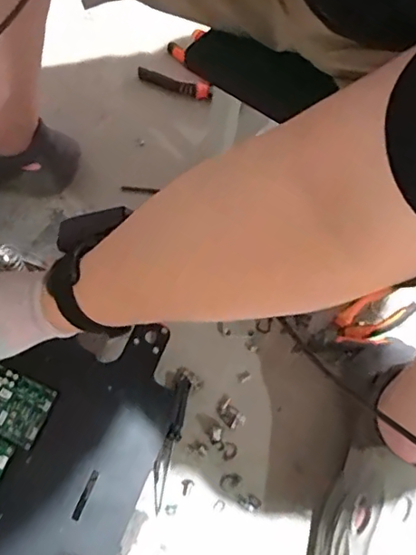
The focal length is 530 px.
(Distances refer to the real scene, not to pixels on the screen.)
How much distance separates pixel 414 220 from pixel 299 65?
0.346m

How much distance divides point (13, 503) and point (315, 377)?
374 mm

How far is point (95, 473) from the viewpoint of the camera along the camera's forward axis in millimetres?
536

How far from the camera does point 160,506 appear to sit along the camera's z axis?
60.5 centimetres

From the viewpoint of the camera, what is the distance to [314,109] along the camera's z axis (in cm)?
26.5

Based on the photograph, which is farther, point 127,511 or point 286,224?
point 127,511

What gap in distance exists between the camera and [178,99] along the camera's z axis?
2.916ft

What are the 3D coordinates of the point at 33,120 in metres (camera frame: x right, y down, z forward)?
(-0.239, -0.215, 0.688)

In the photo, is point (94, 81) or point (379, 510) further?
point (94, 81)

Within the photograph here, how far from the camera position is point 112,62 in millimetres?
915

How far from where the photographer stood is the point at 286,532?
0.608 metres

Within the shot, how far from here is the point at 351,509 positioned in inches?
22.19

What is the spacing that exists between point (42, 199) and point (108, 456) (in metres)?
0.417

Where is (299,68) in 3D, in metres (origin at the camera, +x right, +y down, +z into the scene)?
(0.090, -0.206, 0.513)

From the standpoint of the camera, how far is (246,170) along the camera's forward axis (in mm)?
279

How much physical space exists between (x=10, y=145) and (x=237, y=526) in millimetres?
540

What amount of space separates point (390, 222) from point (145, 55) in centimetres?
81.9

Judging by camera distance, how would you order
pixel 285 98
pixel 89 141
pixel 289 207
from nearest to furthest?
pixel 289 207, pixel 285 98, pixel 89 141

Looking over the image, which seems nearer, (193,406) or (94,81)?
(193,406)

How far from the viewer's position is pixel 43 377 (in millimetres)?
584

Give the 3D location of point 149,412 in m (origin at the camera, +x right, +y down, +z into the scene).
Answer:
(-0.060, 0.134, 0.544)

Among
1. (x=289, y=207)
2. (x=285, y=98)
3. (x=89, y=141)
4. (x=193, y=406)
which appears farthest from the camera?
(x=89, y=141)

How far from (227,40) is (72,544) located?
1.715 feet
